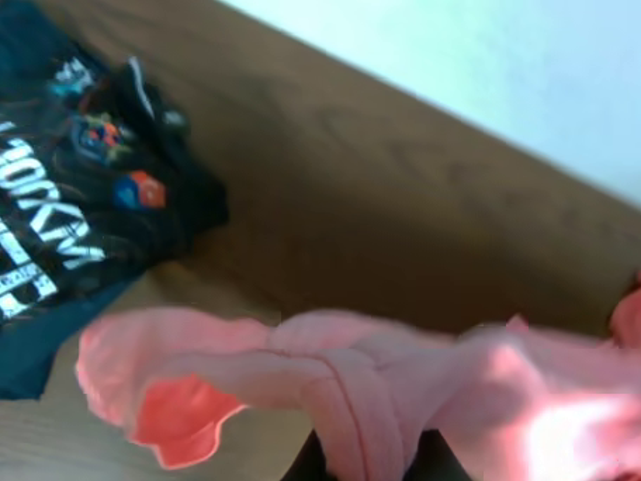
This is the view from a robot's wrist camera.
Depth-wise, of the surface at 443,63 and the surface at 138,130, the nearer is the surface at 138,130.
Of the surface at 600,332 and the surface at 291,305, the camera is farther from the surface at 600,332.
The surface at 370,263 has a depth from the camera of 0.565 meters.
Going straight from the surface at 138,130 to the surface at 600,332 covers 0.699 meters.
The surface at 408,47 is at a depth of 0.592 meters.
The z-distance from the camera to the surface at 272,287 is 0.514 meters.
